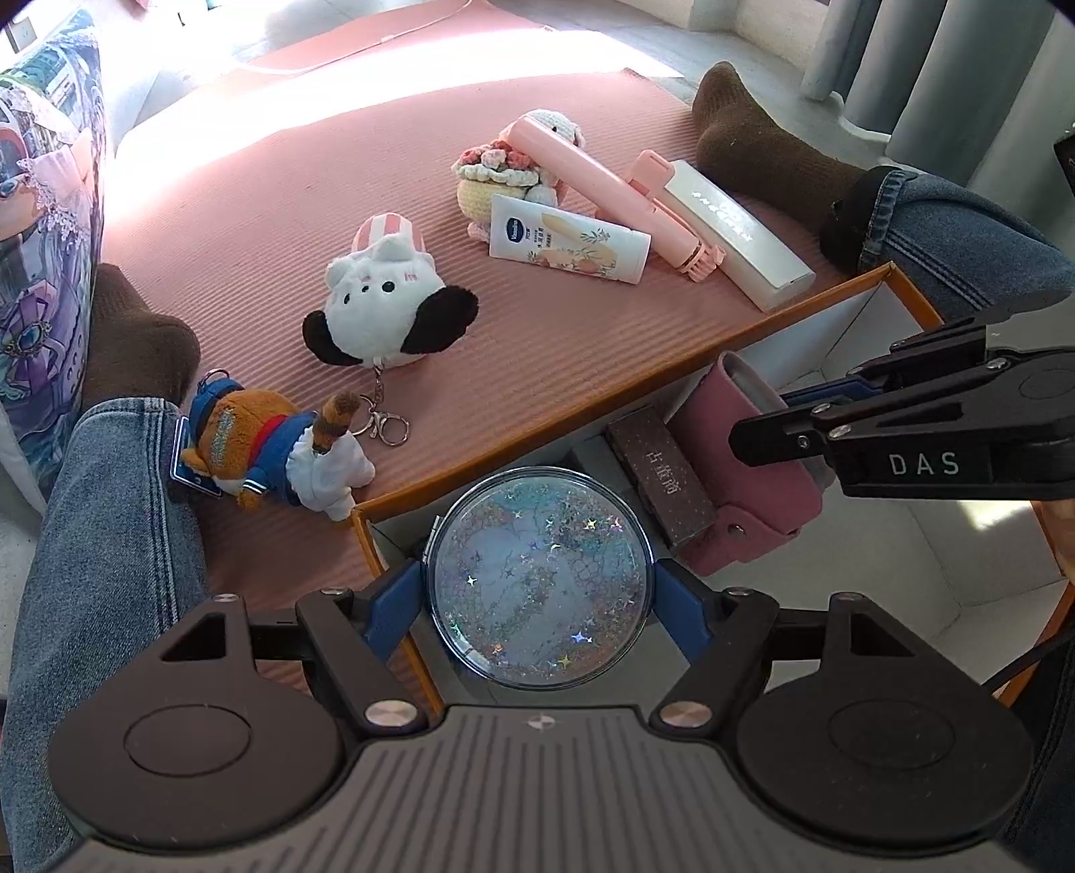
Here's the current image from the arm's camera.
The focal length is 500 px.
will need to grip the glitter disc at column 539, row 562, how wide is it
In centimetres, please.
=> 6.0 cm
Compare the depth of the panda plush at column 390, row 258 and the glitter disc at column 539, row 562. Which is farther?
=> the panda plush
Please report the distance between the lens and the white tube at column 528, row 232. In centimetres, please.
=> 29.7 cm
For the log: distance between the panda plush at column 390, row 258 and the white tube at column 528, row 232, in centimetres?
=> 9.5 cm
